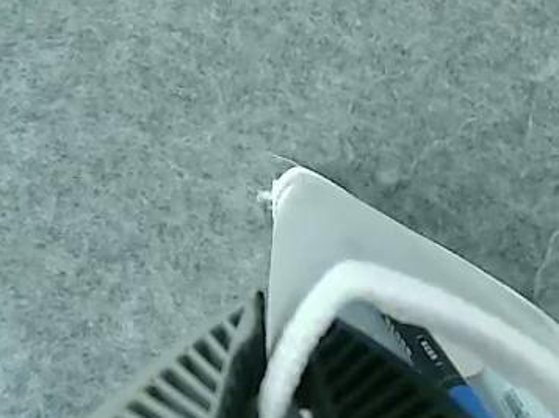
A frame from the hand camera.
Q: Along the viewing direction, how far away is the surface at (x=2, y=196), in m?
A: 0.279
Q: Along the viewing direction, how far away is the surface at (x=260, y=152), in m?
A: 0.290
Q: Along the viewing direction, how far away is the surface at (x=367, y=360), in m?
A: 0.107
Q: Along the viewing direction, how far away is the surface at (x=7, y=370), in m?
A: 0.263
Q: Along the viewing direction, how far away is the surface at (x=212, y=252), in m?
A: 0.279
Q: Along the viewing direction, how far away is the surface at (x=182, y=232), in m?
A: 0.280
